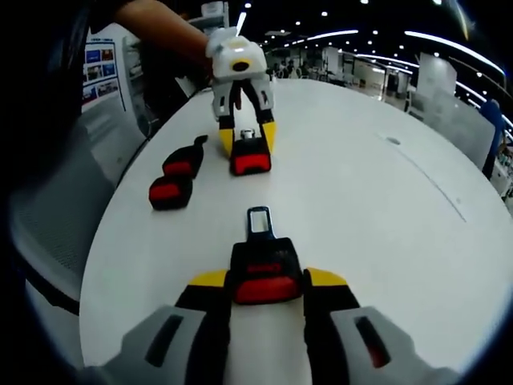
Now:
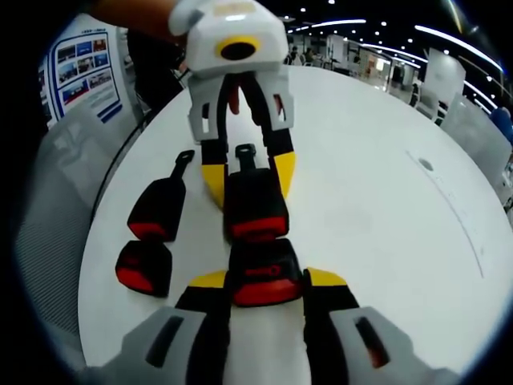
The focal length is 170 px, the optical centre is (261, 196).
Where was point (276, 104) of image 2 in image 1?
[262, 97]
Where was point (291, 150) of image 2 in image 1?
[272, 121]
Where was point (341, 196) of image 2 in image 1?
[313, 153]
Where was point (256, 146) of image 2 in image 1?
[254, 129]
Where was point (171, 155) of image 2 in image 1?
[189, 139]
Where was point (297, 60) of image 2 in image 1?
[294, 73]
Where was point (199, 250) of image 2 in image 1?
[214, 181]
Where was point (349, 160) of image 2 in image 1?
[323, 136]
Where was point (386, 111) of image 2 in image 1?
[366, 109]
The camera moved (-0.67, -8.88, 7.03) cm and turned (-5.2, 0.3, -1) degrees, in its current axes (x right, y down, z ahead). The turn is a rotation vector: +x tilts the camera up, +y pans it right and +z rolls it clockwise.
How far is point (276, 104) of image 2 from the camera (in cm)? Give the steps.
Same point in image 1: (262, 97)
Lens distortion: too large to triangulate
Depth ≈ 13.6 cm
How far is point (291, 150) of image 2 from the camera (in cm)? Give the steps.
Same point in image 1: (272, 121)
Lens distortion: too large to triangulate
Depth ≈ 15.0 cm
